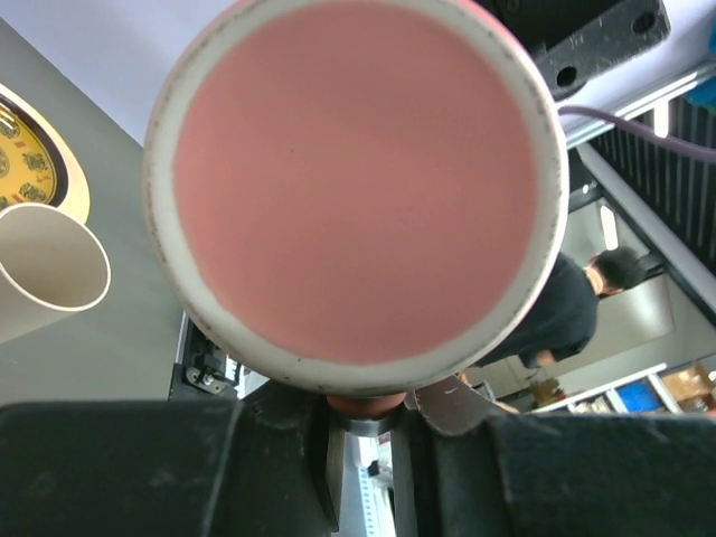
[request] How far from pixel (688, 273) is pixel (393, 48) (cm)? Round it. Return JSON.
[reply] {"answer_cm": 450}
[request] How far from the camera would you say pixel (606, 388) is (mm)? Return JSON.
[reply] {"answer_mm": 3967}
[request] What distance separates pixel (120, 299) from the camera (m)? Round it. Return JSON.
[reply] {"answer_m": 0.52}
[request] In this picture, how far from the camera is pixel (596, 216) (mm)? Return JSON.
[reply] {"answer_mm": 4362}
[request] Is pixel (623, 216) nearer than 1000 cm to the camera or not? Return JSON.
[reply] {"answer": true}
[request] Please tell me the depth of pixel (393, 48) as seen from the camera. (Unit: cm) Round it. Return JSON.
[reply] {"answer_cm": 7}
